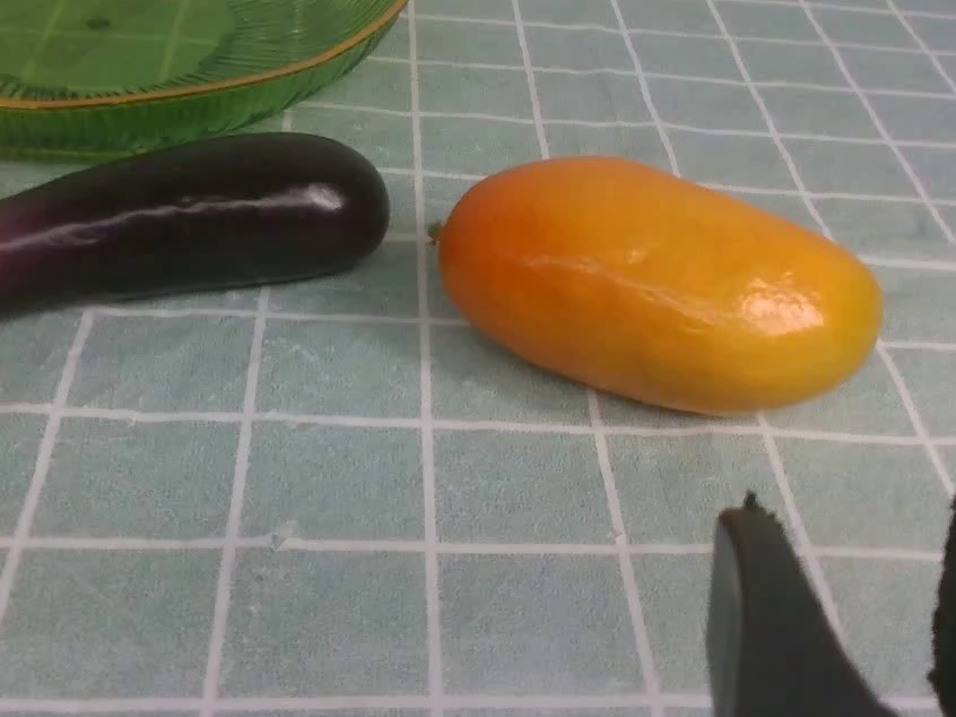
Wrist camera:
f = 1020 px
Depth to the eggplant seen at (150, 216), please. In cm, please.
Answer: 28.6 cm
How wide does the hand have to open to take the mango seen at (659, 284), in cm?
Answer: 6.3 cm
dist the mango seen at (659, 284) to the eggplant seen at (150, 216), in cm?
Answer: 14.1 cm
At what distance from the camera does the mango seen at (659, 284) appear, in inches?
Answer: 10.3 in
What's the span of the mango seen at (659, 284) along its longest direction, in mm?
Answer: 117 mm
